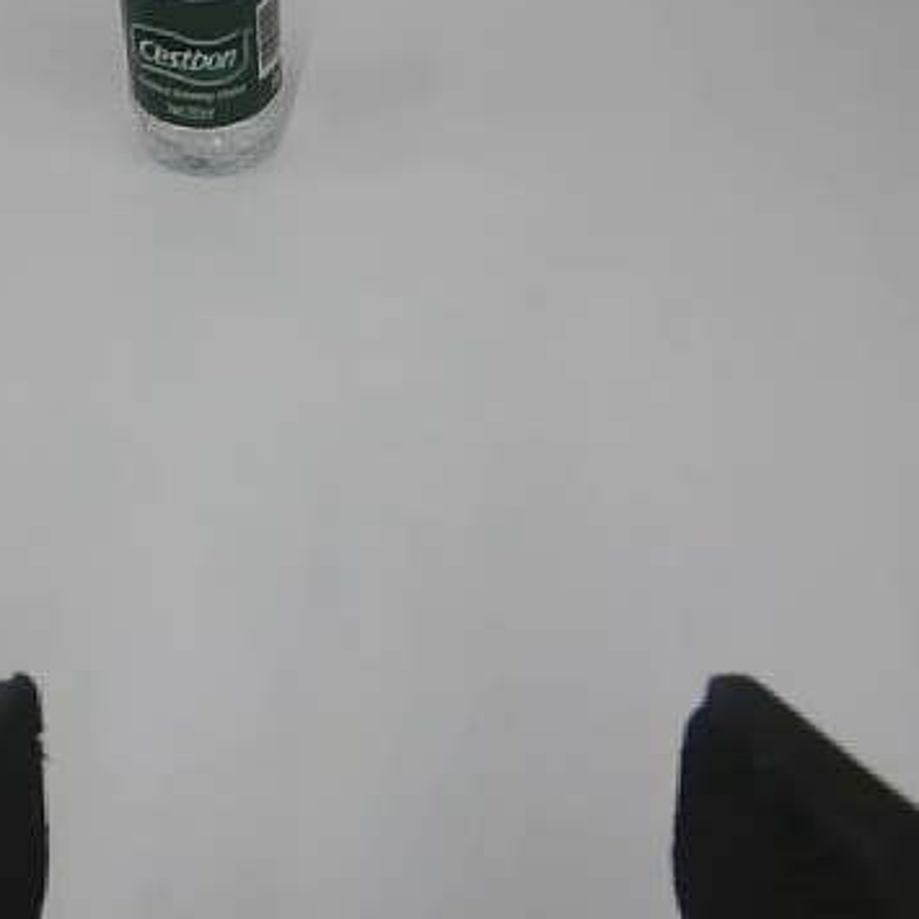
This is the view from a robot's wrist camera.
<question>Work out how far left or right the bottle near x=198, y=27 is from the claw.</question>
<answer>left by 4.6 cm</answer>
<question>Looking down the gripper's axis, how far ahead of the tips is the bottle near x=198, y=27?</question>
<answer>about 36.0 cm</answer>
